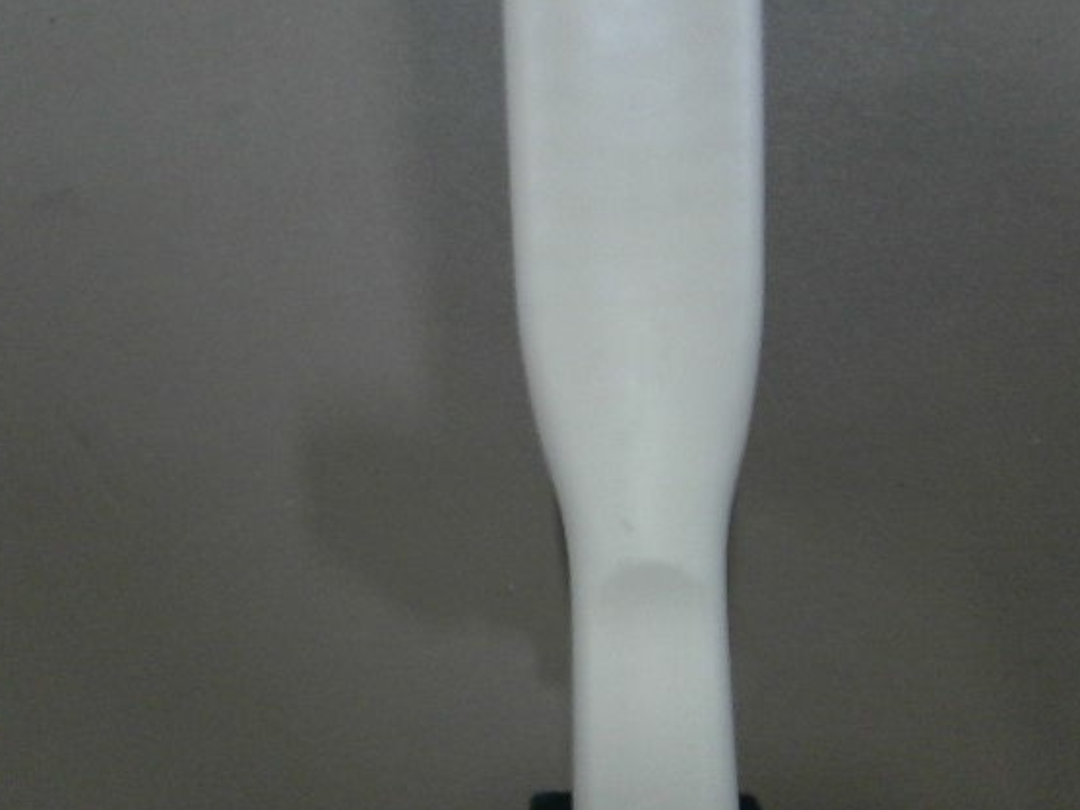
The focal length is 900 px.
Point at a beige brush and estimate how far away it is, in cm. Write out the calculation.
Pixel: (629, 293)
Endpoints: (526, 370), (756, 365)
Size in pixels = sqrt((756 - 526)^2 + (370 - 365)^2) = 230 px
True size: about 3.8 cm
Depth = focal length * true size / size in pixels = 900 * 3.8 / 230 = 14.9 cm
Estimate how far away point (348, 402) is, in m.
0.207
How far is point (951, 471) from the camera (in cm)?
19.3
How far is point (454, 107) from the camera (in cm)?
19.9
